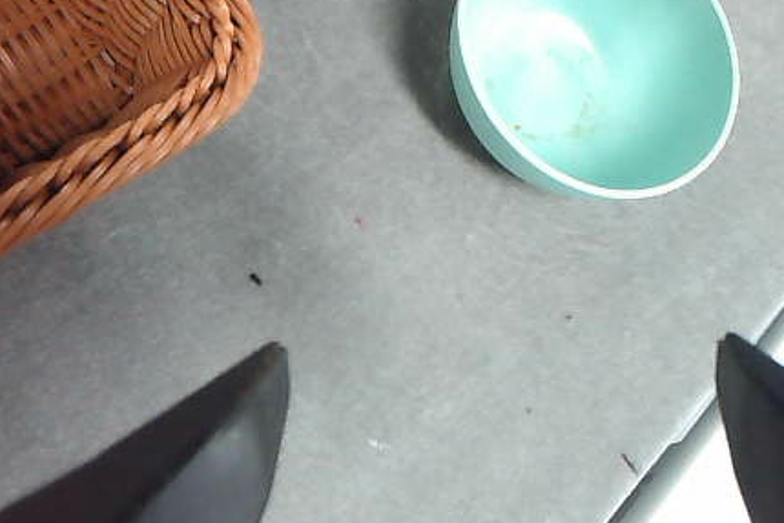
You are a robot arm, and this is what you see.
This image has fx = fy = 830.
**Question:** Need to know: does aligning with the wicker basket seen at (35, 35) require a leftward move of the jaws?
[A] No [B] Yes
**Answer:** [B] Yes

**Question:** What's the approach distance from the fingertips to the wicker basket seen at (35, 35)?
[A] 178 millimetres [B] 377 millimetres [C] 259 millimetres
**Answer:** [A] 178 millimetres

